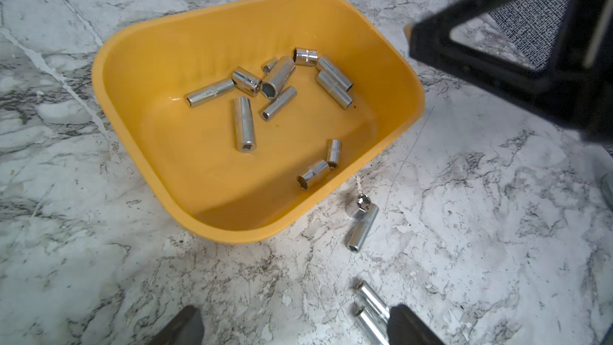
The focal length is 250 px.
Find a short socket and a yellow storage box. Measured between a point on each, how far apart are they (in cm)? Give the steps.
Short socket: at (363, 201), depth ≈ 21.4 cm
Yellow storage box: at (198, 173), depth ≈ 19.6 cm
Difference in the image plane ≈ 13.7 cm
Depth difference = 21.4 - 19.6 = 1.8 cm
Straight-line distance = √(difference in the image plane² + depth difference²) = √(13.7² + 1.8²) = 13.8 cm
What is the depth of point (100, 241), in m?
0.16
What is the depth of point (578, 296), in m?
0.27
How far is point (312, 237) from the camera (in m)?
0.20
